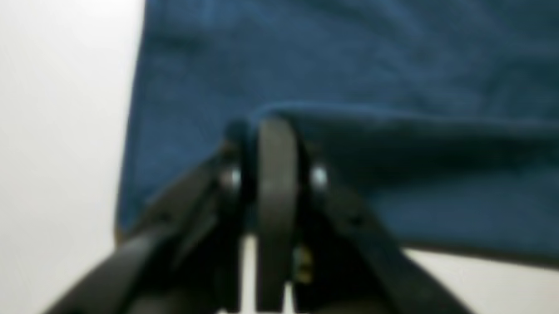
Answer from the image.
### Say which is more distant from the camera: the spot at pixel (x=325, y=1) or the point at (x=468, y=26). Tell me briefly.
The point at (x=468, y=26).

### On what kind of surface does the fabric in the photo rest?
The fabric rests on a pale, whitish surface.

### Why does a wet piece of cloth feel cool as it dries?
Evaporating water absorbs heat from the cloth and its surroundings.

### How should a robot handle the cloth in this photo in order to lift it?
Pinch an edge and lift gently.

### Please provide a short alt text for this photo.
Blurry robot gripper over dark blue cloth

